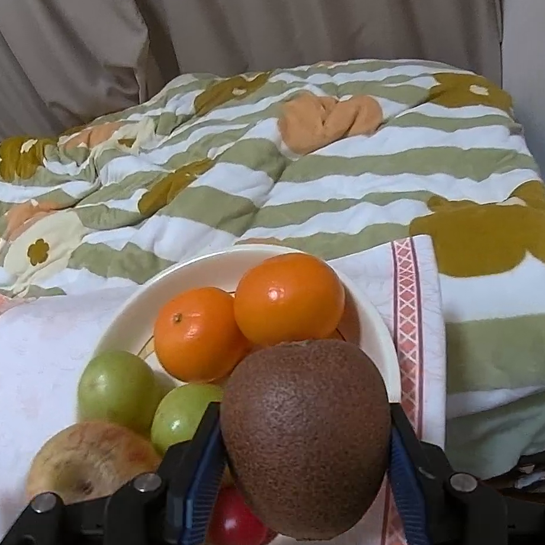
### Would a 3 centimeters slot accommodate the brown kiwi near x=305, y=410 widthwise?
nope

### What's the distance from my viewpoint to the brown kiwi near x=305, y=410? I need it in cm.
Looks like 9.2 centimeters.

